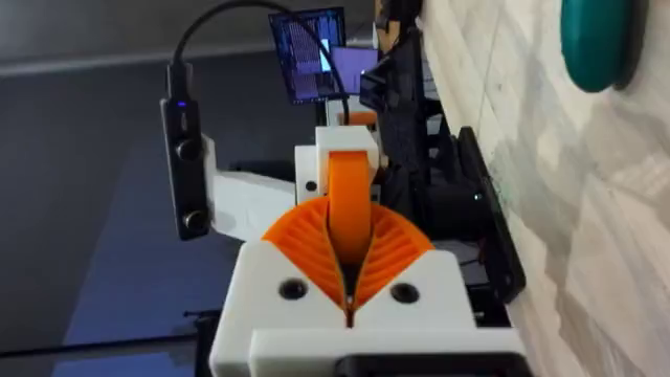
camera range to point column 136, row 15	248 cm
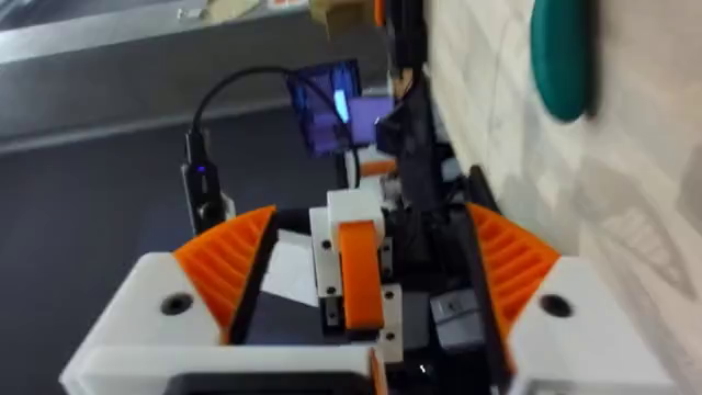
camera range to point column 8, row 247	237 cm
